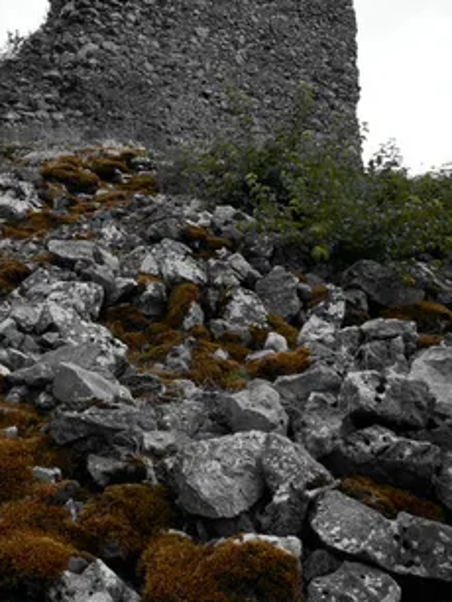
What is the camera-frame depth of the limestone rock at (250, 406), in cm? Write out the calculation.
Edge pixels: (219, 408), (286, 409)
Actual size across the view ≈ 34.1 cm
Size in the image = √((286 − 219)² + (409 − 408)²) = 67 px
Focal length ≈ 620 px
Depth = focal length × actual size ÷ size in the image = 620 × 34.1 ÷ 67 = 315.6 cm
